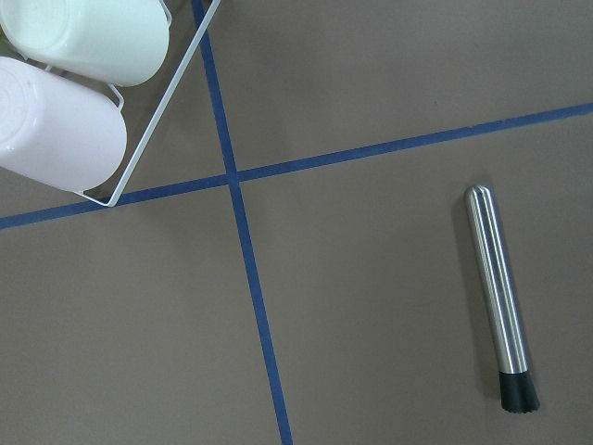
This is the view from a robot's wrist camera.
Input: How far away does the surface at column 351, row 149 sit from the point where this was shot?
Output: It's roughly 410 mm from the lens.
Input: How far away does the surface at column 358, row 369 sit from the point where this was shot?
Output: It's roughly 403 mm from the lens.
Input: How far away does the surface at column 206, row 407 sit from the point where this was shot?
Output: It's roughly 392 mm from the lens.
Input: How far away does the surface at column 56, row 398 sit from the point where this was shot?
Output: It's roughly 382 mm from the lens.
